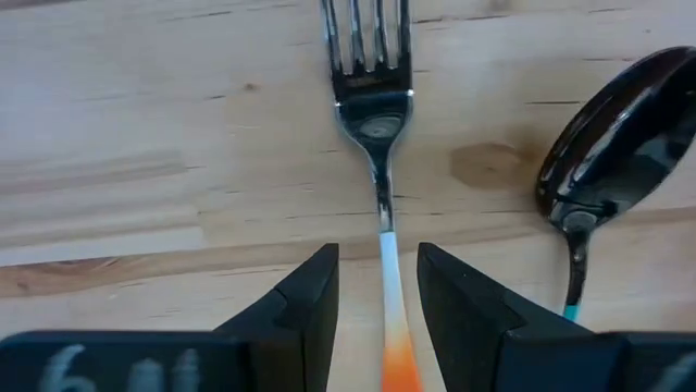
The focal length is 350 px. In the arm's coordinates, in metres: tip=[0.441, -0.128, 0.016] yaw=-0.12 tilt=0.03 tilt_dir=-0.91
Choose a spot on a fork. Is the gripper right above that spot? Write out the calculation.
Fork: pixel (379, 206)
Going straight down, the gripper lands at: (376, 226)
Gap right in the image ≈ 0.001 m
Gap up in the image ≈ 0.008 m
Image right, in the arm's axes = (cos(yaw), sin(yaw)) = (cos(-0.12), sin(-0.12)) = (0.993, -0.120)
Image up, in the arm's axes = (-sin(yaw), cos(yaw)) = (0.120, 0.993)
Move = gap right × image right + gap up × image up = 0.001 × (0.993, -0.120) + 0.008 × (0.120, 0.993) = (0.002, 0.008) m
Goal = tip + move = (0.441, -0.128) + (0.002, 0.008) = (0.443, -0.120) m
Distance to move = √(0.002² + 0.008²) = 0.008 m
Lined up (within 0.02 m)? 0.008 < 0.02, so yes
